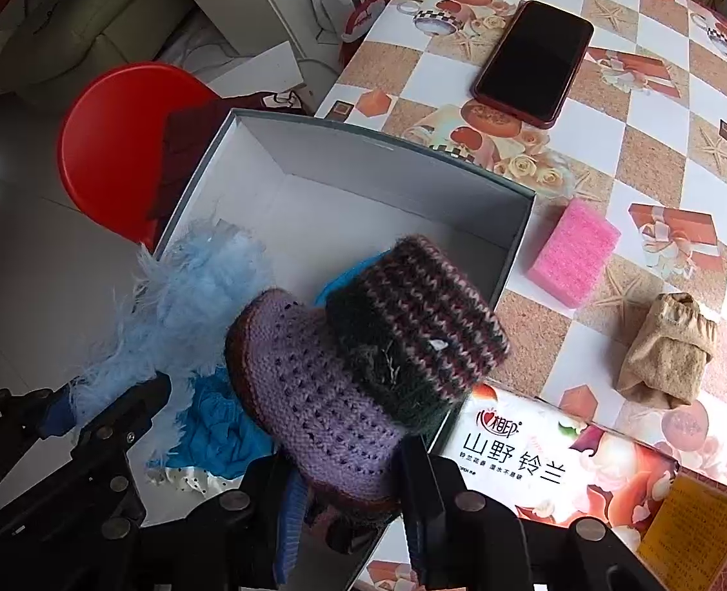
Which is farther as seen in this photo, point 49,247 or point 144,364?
point 49,247

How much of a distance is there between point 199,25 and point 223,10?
0.461 m

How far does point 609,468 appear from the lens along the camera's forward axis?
18.3cm

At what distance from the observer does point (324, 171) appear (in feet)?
0.972

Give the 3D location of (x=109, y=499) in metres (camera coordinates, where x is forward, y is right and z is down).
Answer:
(0.096, -0.081, 0.064)

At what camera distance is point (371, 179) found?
27.2 cm

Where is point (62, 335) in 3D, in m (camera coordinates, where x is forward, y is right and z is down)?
(1.114, -1.067, 0.121)

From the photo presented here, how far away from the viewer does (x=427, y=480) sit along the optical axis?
8.5 centimetres

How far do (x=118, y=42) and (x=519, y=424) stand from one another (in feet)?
4.266

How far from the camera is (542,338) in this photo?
0.266 meters

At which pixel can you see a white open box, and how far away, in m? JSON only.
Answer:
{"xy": [349, 186], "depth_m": 0.303}

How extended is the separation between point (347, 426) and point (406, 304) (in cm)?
3.3

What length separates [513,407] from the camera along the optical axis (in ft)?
0.673

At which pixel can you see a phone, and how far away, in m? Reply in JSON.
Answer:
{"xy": [537, 60], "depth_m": 0.292}

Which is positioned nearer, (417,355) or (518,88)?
(417,355)

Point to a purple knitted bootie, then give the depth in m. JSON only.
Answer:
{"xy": [356, 360], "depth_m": 0.094}

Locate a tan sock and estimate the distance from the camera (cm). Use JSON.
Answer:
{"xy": [669, 350], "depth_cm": 21.0}

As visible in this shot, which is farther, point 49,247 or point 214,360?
point 49,247

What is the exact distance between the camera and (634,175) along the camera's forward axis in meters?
0.267

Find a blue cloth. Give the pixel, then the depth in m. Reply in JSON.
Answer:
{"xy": [220, 431], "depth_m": 0.235}

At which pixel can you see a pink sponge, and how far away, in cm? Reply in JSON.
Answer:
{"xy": [575, 250], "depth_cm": 25.0}

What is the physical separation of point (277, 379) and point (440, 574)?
5.9 cm

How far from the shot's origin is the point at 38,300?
118.1cm
